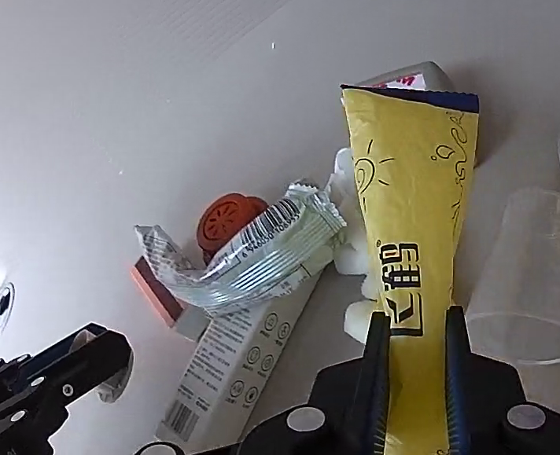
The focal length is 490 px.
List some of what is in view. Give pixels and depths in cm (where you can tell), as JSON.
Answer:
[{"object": "tipped clear cup", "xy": [527, 291]}, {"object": "white printed carton", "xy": [235, 352], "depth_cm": 20.5}, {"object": "long yellow snack wrapper", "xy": [412, 212], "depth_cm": 12.1}]

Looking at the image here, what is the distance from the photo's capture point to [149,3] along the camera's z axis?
390 mm

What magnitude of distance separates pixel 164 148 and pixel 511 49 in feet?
0.918

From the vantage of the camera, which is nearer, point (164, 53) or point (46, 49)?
point (46, 49)

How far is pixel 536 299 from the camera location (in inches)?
5.70

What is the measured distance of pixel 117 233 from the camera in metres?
0.369

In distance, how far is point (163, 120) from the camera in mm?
432

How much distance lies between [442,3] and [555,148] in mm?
169

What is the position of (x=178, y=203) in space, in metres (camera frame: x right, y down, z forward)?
(-0.074, -0.017, 0.341)

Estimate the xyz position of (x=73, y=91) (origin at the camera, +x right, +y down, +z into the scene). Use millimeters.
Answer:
(-197, -117, 405)

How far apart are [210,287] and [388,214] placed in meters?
0.096

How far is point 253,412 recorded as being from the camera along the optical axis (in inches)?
8.50

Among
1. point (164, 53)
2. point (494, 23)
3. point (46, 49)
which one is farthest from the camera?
point (164, 53)

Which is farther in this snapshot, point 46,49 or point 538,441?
point 46,49

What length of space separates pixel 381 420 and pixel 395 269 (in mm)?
42

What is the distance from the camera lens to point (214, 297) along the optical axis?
20.1cm

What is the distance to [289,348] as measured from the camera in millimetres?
224

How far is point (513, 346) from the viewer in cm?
15.3
